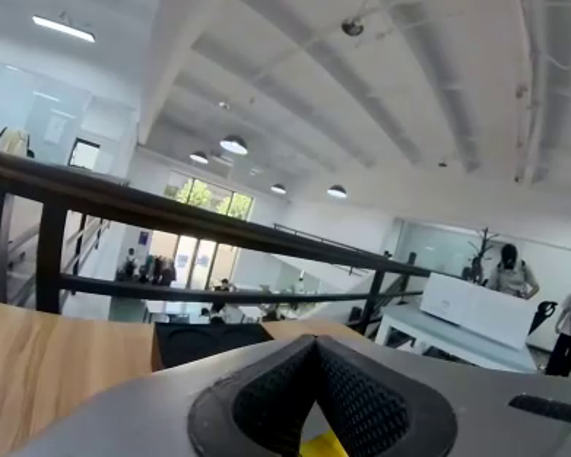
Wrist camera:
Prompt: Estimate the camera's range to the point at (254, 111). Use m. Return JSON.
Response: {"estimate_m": 5.06}

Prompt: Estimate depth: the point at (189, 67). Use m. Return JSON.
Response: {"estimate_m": 3.86}

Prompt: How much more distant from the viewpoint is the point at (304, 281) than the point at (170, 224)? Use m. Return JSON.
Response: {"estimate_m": 5.91}

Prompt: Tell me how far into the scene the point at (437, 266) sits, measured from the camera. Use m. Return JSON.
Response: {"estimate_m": 5.07}

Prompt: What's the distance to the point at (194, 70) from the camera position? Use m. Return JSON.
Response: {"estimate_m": 3.93}

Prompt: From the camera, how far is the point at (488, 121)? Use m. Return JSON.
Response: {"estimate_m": 2.61}

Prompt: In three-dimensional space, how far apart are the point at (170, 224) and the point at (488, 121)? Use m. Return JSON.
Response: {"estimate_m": 4.57}

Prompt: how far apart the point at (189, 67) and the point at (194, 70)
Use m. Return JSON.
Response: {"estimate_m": 0.14}

